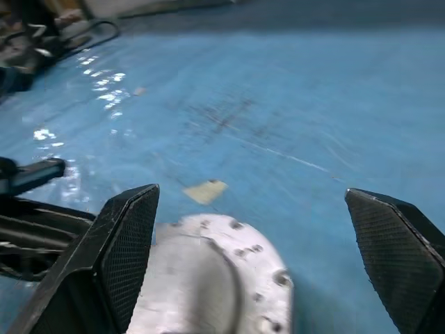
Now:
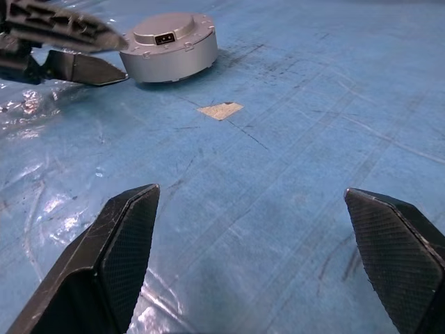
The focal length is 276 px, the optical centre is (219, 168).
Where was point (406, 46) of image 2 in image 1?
[400, 92]
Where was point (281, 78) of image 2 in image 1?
[268, 144]
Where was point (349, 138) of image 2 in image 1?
[336, 226]
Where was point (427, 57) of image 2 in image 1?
[423, 105]
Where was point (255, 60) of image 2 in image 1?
[242, 121]
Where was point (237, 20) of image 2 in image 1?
[226, 70]
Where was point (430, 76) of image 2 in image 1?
[426, 133]
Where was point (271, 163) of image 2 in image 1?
hidden
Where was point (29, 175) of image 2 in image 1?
hidden
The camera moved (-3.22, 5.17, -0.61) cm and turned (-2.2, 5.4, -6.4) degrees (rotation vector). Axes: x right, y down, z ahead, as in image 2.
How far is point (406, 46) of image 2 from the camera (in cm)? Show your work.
Match in image 1: (400, 92)
Lens distortion: small
Corrected for the turn = (400, 92) rotated by (2.2, -5.4, 6.4) degrees = (374, 103)
Shift in y = 103 - 46 = 57 px
Pixels from centre = 103 - 168 = -65 px
Depth = (focal length * move down - pixels from centre * move ahead) / shift = (276 * 5.17 - (-65) * (-0.61)) / 57 = (1426.92 - 39.65) / 57 = 1387.27 / 57 = 24.3 cm
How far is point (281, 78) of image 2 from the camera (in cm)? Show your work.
Match in image 1: (268, 144)
Lens distortion: small
Corrected for the turn = (268, 144) rotated by (2.2, -5.4, 6.4) degrees = (245, 138)
Shift in y = 138 - 78 = 60 px
Pixels from centre = 138 - 168 = -30 px
Depth = (focal length * move down - pixels from centre * move ahead) / shift = (276 * 5.17 - (-30) * (-0.61)) / 60 = (1426.92 - 18.3) / 60 = 1408.62 / 60 = 23.5 cm
